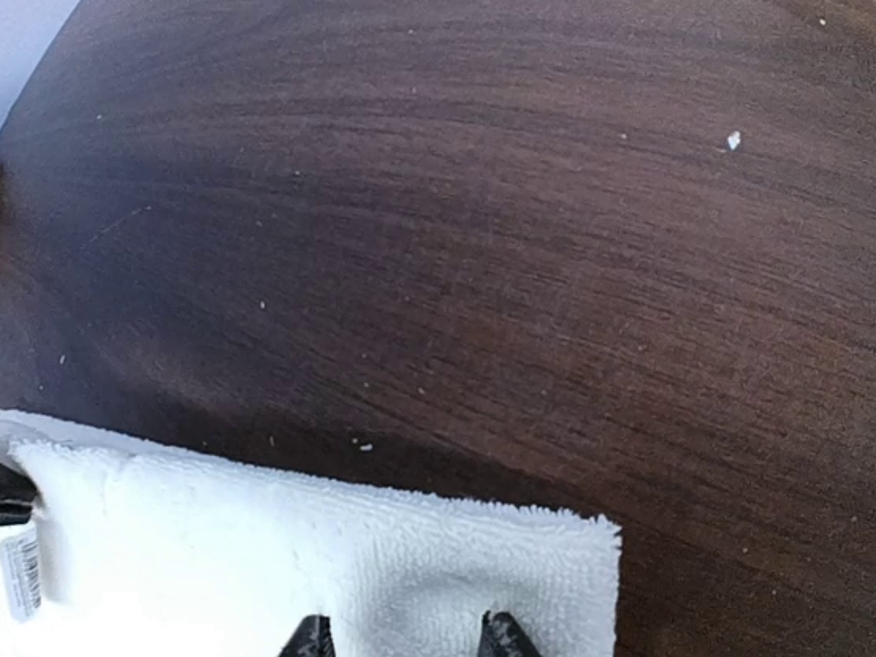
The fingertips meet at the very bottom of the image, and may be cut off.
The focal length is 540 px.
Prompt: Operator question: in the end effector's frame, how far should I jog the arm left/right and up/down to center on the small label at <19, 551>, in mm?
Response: Left 134mm, then down 36mm

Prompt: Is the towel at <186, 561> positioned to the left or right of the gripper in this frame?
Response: Left

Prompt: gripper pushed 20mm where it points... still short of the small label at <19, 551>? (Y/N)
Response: Y

